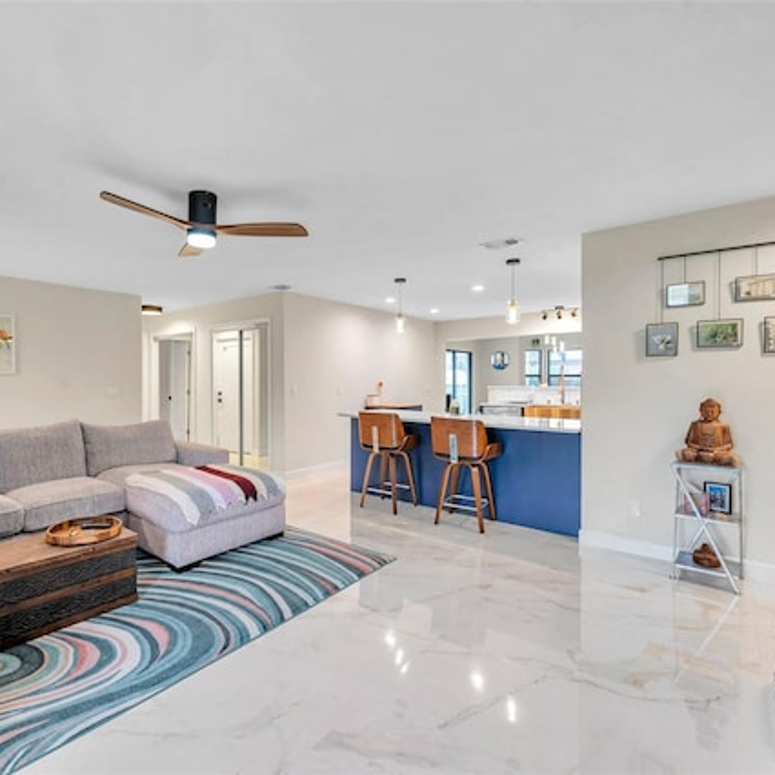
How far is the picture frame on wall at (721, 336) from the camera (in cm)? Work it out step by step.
Edges: (694, 334), (742, 334)
True size ≈ 30.4 cm
Apparent size = 742 - 694 = 48 px
Focal length ≈ 480 px
Distance from the camera = focal length · true size / apparent size = 480 · 30.4 / 48 = 304.0 cm
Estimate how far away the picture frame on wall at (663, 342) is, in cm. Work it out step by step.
Edges: (661, 322), (661, 357)
True size ≈ 23.8 cm
Apparent size = 357 - 322 = 35 px
Distance from the camera = focal length · true size / apparent size = 480 · 23.8 / 35 = 326.4 cm
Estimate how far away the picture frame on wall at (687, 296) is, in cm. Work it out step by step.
Edges: (663, 295), (706, 293)
True size ≈ 27.7 cm
Apparent size = √((706 - 663)² + (295 - 293)²) = 43 px
Distance from the camera = focal length · true size / apparent size = 480 · 27.7 / 43 = 309.2 cm
